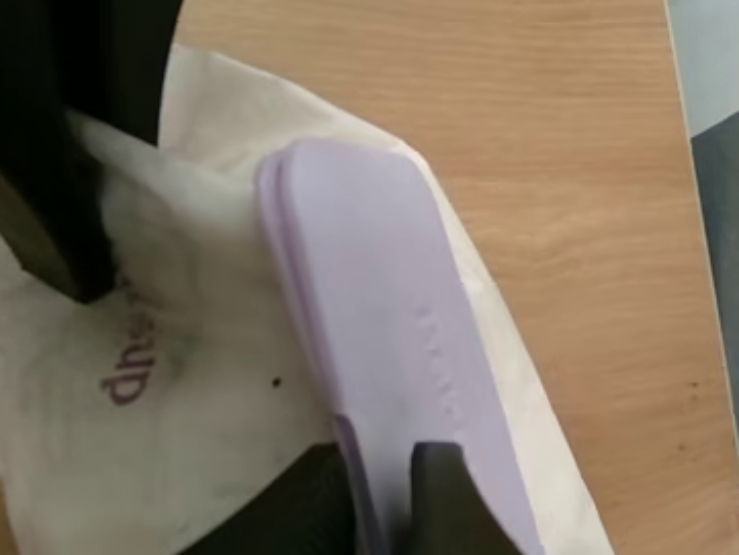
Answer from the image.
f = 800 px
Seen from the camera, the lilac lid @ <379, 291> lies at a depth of 0.138 m.
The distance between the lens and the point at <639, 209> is 0.299 m.
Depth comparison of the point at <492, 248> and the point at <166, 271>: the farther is the point at <492, 248>.
